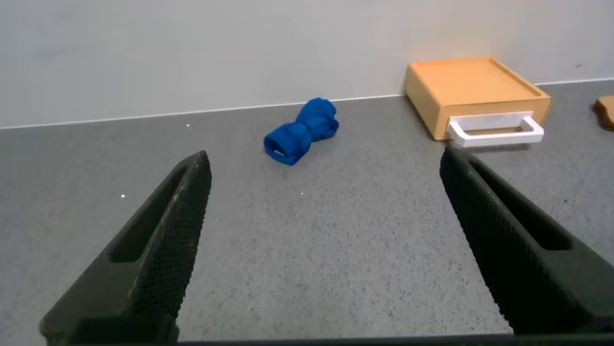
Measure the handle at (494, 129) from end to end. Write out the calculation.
Physical size ≈ 15.5 cm
Edge pixels: (449, 132), (540, 126)
Size in the image = √((540 - 449)² + (132 - 126)²) = 91 px
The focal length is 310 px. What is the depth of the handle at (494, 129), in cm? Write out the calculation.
Depth = focal length × physical size / size in the image = 310 × 15.5 / 91 = 52.8 cm
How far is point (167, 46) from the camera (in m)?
0.68
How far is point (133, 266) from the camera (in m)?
0.07
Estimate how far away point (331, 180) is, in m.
0.53
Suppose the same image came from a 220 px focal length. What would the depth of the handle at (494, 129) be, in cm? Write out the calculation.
Depth = focal length × physical size / size in the image = 220 × 15.5 / 91 = 37.5 cm
